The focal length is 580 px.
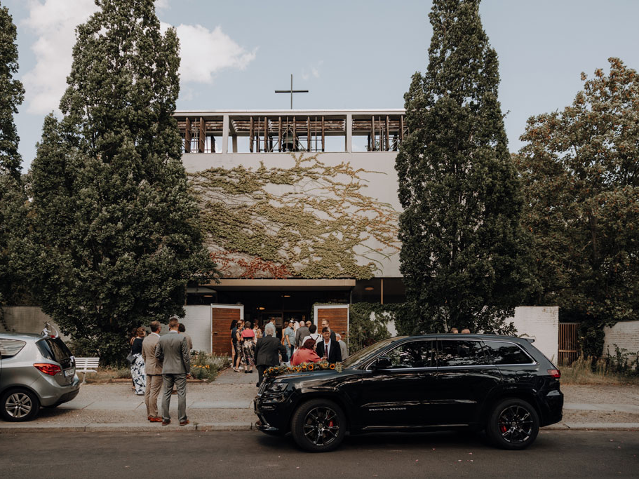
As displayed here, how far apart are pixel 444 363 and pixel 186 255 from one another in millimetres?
12014

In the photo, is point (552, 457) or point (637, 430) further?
point (637, 430)

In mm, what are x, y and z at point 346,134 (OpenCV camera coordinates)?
(1280, -4933, 27409)

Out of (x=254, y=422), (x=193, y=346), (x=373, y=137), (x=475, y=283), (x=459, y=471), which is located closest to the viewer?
(x=459, y=471)

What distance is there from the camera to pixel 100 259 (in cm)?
1801

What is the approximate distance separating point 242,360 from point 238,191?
31.4ft

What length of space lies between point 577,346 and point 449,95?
11.4 meters

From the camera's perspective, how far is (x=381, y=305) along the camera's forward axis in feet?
75.5

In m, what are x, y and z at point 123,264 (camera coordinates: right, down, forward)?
(-5.78, 0.74, 17.13)

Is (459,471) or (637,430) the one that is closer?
(459,471)

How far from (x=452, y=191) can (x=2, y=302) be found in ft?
48.6

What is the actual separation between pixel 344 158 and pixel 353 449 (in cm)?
1961

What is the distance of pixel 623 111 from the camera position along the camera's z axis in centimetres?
2161

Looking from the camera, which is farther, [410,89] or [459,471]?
[410,89]

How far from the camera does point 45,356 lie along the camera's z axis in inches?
411

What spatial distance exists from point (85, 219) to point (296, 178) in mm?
11091

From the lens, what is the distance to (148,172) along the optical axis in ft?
60.9

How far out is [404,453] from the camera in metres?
8.16

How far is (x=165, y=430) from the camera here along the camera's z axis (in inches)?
387

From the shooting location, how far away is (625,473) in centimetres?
707

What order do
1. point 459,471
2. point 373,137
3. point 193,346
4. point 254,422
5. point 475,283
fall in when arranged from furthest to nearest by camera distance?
point 373,137 > point 193,346 > point 475,283 > point 254,422 > point 459,471

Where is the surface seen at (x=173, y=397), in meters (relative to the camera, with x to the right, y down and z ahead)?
(-3.19, 3.47, 12.74)

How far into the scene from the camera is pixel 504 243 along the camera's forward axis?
57.2 ft
